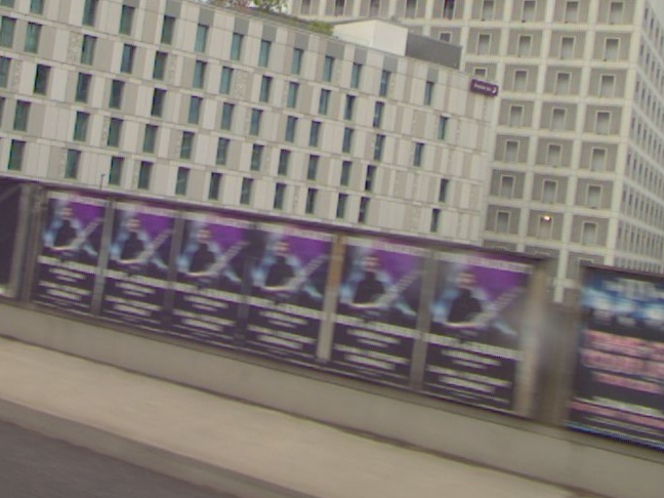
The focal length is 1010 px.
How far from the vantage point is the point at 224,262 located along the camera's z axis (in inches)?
269

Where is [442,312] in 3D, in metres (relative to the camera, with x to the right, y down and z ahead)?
(0.63, 0.36, 6.20)

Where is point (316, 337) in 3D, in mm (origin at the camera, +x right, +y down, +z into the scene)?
(-122, 540, 6514)

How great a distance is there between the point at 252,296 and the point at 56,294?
5.47 ft

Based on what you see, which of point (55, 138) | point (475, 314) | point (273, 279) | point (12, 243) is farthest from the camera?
point (55, 138)

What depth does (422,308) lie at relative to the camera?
20.4 ft

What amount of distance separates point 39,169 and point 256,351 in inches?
2816

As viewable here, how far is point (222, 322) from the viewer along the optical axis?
6797 millimetres

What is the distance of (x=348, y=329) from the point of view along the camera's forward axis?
6.43 m

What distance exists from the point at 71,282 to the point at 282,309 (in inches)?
68.9

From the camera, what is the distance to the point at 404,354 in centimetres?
628

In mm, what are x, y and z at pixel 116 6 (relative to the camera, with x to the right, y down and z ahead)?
(-16993, -18280, 77074)

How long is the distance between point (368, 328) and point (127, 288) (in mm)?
1830

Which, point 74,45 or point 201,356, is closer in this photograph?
point 201,356

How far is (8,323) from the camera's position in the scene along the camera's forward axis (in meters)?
7.65

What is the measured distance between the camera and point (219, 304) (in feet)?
22.3

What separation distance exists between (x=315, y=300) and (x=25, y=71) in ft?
235

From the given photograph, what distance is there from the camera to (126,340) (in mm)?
7177

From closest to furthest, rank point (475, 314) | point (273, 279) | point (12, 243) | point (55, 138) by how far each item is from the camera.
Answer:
point (475, 314) < point (273, 279) < point (12, 243) < point (55, 138)

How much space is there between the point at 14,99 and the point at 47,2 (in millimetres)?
7585

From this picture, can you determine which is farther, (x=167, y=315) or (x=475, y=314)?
(x=167, y=315)

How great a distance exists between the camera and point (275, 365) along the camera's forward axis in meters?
6.62
